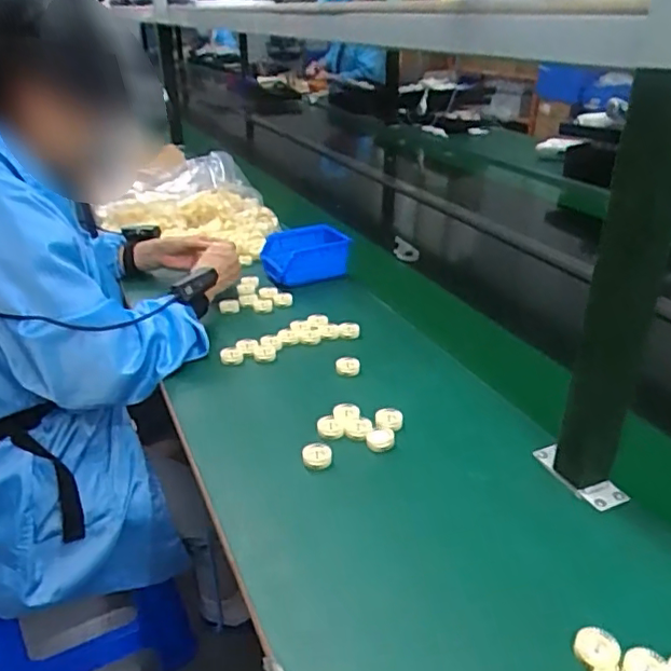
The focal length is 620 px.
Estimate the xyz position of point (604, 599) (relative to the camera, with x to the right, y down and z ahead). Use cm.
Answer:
(23.3, 22.8, 53.4)

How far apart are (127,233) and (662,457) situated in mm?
902

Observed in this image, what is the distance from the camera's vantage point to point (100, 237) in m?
1.110

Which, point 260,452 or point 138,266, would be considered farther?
point 138,266

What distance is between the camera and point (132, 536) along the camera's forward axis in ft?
3.278

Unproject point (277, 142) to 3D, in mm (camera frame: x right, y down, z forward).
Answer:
(-217, -724, 2318)

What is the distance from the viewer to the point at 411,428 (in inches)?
28.91

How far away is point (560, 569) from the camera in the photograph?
55.9 cm

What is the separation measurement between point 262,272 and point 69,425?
1.367 feet

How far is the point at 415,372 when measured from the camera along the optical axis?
2.757ft

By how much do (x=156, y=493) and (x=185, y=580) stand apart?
17.27 inches

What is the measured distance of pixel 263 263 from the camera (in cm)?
112.1

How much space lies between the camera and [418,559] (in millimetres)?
571

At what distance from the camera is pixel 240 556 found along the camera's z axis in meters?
0.572

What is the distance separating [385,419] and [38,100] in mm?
747

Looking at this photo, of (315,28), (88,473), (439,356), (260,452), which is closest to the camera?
(260,452)

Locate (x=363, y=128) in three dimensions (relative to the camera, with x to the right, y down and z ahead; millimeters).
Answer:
(120, -904, 2698)

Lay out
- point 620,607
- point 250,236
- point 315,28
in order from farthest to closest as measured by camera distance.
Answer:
point 250,236
point 315,28
point 620,607

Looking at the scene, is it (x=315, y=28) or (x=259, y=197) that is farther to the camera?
(x=259, y=197)

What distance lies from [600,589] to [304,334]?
1.704 ft

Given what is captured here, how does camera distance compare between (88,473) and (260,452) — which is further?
(88,473)

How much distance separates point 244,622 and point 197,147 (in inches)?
57.40

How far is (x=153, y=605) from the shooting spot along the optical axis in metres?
1.324
